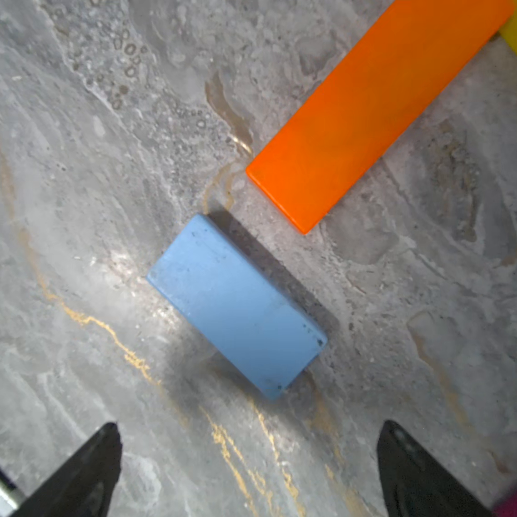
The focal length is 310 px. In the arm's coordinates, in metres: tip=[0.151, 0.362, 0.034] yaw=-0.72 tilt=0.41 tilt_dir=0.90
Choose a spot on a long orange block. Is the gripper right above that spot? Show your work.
Long orange block: at (424, 38)
Spot straight below the gripper: (257, 401)
Gap right in the image ≈ 0.052 m
Gap up in the image ≈ 0.117 m
Image right, in the arm's axes = (cos(yaw), sin(yaw)) = (cos(-0.72), sin(-0.72)) = (0.752, -0.659)
Image up, in the arm's axes = (-sin(yaw), cos(yaw)) = (0.659, 0.752)
Move = gap right * image right + gap up * image up = 0.052 * (0.752, -0.659) + 0.117 * (0.659, 0.752) = (0.116, 0.054) m
New position = tip + move = (0.151, 0.362) + (0.116, 0.054) = (0.267, 0.416) m
Length of the move = sqrt(0.116^2 + 0.054^2) = 0.128 m
Lined up (within 0.02 m)? 0.128 >= 0.02, so no
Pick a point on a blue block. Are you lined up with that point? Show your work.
Blue block: at (206, 277)
Spot straight below the gripper: (257, 401)
Gap right in the image ≈ -0.017 m
Gap up in the image ≈ 0.048 m
Image right, in the arm's axes = (cos(yaw), sin(yaw)) = (cos(-0.72), sin(-0.72)) = (0.752, -0.659)
Image up, in the arm's axes = (-sin(yaw), cos(yaw)) = (0.659, 0.752)
Move = gap right * image right + gap up * image up = -0.017 * (0.752, -0.659) + 0.048 * (0.659, 0.752) = (0.019, 0.047) m
New position = tip + move = (0.151, 0.362) + (0.019, 0.047) = (0.170, 0.409) m
Length of the move = sqrt(0.019^2 + 0.047^2) = 0.051 m
Lined up (within 0.02 m)? 0.051 >= 0.02, so no
